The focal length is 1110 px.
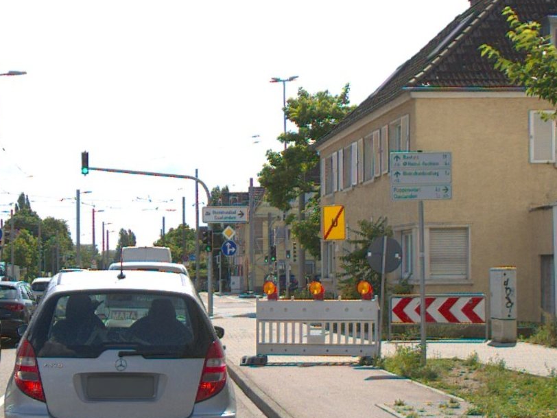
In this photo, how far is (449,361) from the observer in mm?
18125

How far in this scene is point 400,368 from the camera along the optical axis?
1692cm

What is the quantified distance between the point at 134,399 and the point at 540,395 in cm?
602

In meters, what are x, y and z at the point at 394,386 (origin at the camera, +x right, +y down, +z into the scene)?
(1.50, 2.20, 14.60)

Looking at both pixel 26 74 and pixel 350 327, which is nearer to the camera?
pixel 350 327

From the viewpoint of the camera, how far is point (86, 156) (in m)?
42.6

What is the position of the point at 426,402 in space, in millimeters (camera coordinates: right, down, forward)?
(1654, 2081, 12666)

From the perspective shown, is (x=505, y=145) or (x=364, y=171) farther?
(x=364, y=171)

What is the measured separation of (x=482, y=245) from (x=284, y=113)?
18.2 meters

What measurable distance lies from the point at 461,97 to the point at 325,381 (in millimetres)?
16140

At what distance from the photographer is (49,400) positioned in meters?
7.64

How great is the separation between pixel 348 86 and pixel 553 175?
52.7 ft

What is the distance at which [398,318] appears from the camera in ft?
80.4

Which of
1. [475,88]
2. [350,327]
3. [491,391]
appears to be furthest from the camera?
[475,88]

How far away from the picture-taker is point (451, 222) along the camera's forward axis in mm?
29965

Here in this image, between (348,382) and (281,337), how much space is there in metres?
4.28

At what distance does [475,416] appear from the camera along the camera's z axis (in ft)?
37.4

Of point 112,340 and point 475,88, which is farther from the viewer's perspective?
point 475,88

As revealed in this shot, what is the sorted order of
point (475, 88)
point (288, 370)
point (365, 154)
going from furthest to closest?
point (365, 154) > point (475, 88) > point (288, 370)

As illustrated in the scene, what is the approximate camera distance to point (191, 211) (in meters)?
43.5

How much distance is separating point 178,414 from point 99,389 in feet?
1.96

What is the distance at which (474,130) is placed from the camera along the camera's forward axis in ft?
99.2

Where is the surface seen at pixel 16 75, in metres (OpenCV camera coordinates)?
(-9.70, -4.77, 40.62)
